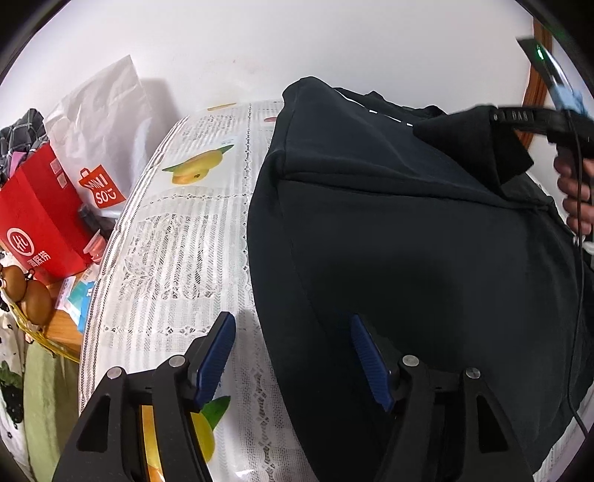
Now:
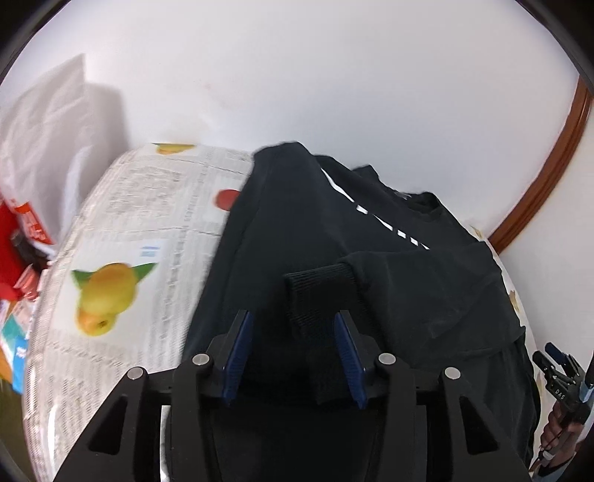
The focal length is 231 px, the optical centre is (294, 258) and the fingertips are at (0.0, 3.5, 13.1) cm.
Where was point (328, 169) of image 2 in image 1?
[341, 92]
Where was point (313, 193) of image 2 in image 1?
[335, 103]
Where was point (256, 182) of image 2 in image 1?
[289, 106]
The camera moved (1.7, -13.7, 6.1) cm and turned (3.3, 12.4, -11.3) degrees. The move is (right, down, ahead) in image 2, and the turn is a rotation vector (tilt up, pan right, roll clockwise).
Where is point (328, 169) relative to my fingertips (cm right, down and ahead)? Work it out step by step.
Same point in image 1: (341, 92)
Lens distortion: too large to triangulate
Estimated depth ≈ 29.0 cm
Right of the camera ≈ 4.5 cm
Down from the camera ≈ -11.9 cm
Offset = (right, down, depth) - fingertips = (4.5, -11.9, 29.0) - (0.0, 3.5, 13.1) = (4.5, -15.4, 15.9) cm
If I closed now, would that point be between the fingertips? no
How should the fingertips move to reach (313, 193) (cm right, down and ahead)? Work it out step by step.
Same point in image 1: (335, 103)
Lens distortion: too large to triangulate
Estimated depth ≈ 22.0 cm
Right of the camera ≈ 1.9 cm
Down from the camera ≈ -6.4 cm
Offset = (right, down, depth) - fingertips = (1.9, -6.4, 22.0) - (0.0, 3.5, 13.1) = (1.9, -9.9, 8.9) cm
If I closed now, would that point be between the fingertips? no
